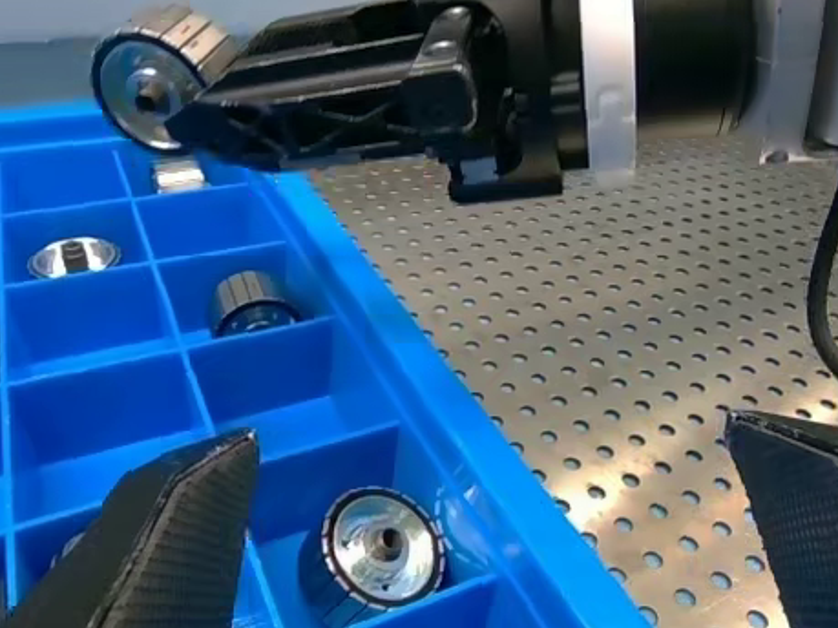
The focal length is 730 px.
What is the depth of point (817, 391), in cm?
34.4
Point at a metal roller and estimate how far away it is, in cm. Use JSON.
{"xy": [170, 52], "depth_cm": 17.8}
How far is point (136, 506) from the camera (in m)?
0.078
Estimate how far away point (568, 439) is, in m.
0.302
